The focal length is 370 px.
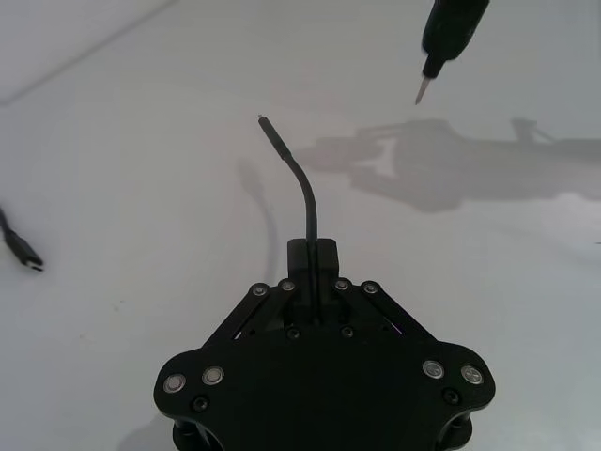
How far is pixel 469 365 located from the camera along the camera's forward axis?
0.336 ft

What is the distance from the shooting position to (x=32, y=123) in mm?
347

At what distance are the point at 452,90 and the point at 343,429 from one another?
319mm

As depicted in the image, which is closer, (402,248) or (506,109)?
(402,248)

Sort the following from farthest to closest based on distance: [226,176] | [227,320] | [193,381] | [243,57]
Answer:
[243,57] → [226,176] → [227,320] → [193,381]

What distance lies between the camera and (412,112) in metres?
0.311

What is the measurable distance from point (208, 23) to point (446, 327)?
462mm

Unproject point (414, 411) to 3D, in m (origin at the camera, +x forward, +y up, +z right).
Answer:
(0.089, -0.045, 0.028)

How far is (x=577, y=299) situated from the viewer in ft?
0.634

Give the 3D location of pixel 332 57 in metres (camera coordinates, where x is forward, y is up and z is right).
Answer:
(0.386, 0.177, 0.035)

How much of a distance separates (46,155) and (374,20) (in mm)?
374

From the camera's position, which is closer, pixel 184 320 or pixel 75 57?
pixel 184 320

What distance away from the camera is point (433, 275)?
0.692ft

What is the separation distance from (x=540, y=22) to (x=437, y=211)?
31.1cm

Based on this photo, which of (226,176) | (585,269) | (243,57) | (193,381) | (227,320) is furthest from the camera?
(243,57)

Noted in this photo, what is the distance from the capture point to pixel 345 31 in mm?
421

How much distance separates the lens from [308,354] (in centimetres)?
10.7

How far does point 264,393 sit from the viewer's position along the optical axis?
0.313ft

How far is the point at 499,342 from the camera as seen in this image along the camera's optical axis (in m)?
0.183

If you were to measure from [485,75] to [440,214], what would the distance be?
18.3 centimetres

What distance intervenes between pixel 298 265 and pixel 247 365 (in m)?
0.060

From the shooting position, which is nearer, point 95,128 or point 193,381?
point 193,381

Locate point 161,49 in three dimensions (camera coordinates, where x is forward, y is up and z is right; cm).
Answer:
(43.2, 20.9, -16.3)
